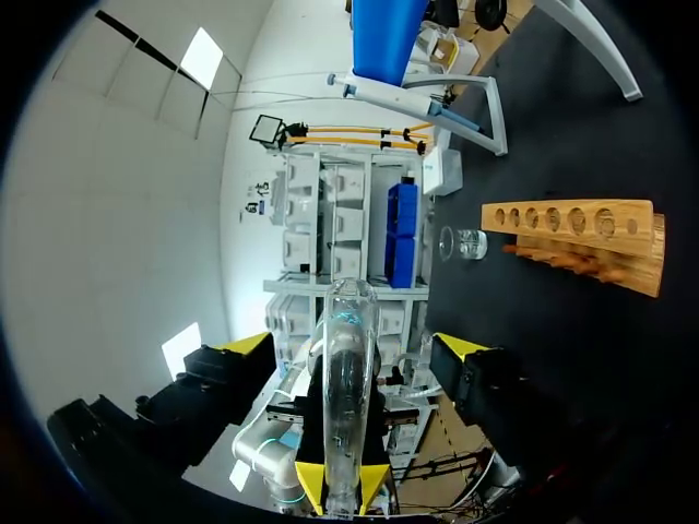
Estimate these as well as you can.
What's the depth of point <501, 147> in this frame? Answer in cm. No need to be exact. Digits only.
30
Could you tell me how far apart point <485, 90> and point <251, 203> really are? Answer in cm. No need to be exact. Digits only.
249
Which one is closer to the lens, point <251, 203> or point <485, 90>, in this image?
point <485, 90>
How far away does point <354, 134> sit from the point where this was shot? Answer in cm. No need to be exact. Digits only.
213
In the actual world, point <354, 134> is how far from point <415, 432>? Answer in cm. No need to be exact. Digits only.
358
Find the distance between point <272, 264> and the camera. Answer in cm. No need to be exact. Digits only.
245
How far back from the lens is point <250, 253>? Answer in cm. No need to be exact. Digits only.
244
